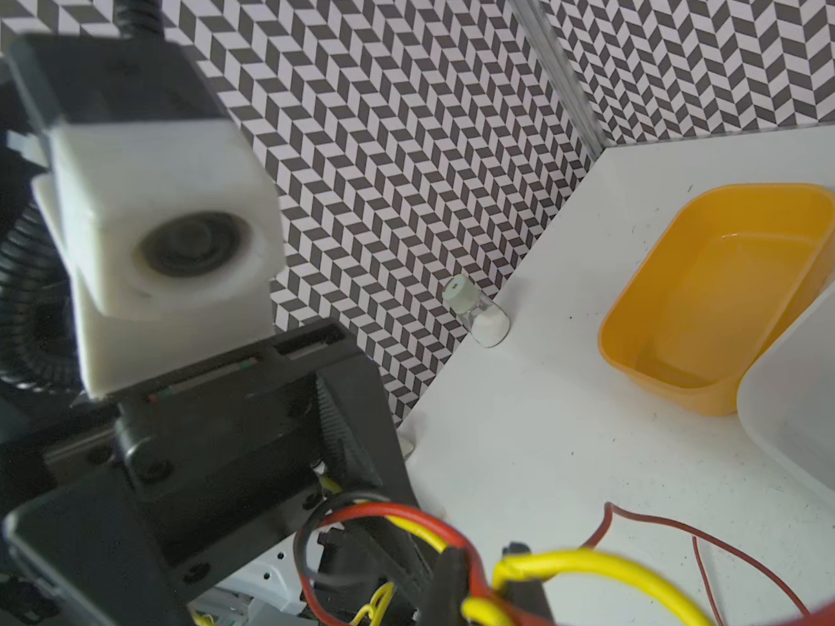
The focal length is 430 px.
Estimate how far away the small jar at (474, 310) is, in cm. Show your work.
Physical size ~ 13.3 cm
Edge pixels: (447, 283), (502, 338)
Apparent size = sqrt((502 - 447)**2 + (338 - 283)**2) = 78 px
Distance from the camera = focal length * physical size / apparent size = 430 * 13.3 / 78 = 73.3 cm
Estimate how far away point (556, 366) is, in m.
0.64
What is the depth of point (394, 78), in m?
0.69
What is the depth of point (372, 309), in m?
0.75
